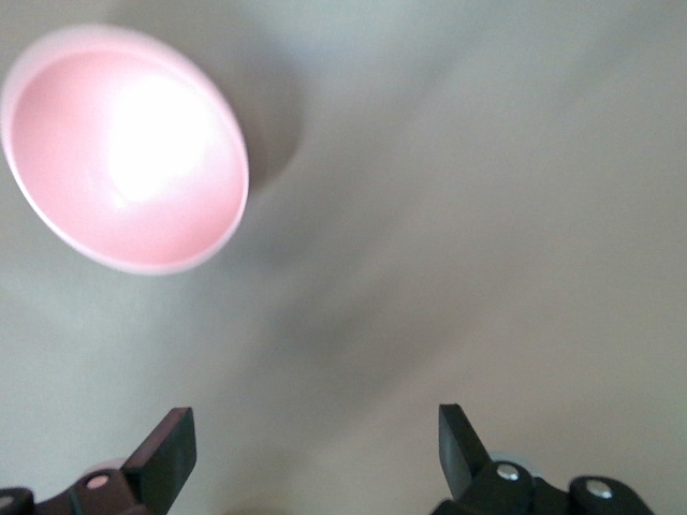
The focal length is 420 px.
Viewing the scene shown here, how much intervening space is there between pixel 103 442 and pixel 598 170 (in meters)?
0.519

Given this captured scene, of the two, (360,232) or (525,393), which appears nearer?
(360,232)

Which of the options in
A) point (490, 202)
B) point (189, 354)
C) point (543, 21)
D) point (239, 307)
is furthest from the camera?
point (189, 354)

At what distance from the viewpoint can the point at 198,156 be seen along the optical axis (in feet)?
0.906

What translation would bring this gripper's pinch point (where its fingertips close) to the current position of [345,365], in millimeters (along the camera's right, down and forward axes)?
(10, 37, 216)

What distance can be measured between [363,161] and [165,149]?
0.436 ft

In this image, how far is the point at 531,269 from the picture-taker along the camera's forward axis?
1.090 feet

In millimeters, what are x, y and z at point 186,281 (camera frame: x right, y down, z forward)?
(-130, 18, 338)

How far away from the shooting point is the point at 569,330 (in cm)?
36.1

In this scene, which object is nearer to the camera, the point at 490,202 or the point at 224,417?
the point at 490,202

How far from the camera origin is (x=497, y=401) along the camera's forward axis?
40.1 centimetres

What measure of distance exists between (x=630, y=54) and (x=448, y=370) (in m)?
0.276

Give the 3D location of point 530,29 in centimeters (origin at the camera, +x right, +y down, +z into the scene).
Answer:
(11.4, -14.2, 25.4)

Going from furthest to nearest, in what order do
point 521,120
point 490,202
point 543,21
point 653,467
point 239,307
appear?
point 653,467 > point 239,307 > point 490,202 > point 521,120 > point 543,21

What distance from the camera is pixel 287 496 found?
0.470 meters

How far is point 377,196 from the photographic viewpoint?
30.4 cm

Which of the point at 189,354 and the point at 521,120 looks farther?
the point at 189,354

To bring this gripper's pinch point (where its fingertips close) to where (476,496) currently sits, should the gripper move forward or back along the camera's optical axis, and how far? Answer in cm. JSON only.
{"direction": "back", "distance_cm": 6.9}

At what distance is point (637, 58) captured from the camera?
0.261 metres

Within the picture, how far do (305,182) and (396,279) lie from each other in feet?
0.351

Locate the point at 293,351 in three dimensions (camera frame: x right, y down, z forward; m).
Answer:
(-0.047, 0.082, 0.371)

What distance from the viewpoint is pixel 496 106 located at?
27.5 cm

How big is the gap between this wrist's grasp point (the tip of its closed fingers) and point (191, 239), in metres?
0.178

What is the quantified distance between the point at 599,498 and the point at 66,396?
0.455 m

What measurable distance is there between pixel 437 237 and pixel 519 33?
0.144m

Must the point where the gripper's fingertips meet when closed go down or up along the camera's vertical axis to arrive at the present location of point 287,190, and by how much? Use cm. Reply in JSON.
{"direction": "up", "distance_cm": 11.0}

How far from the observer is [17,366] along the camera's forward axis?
14.95 inches
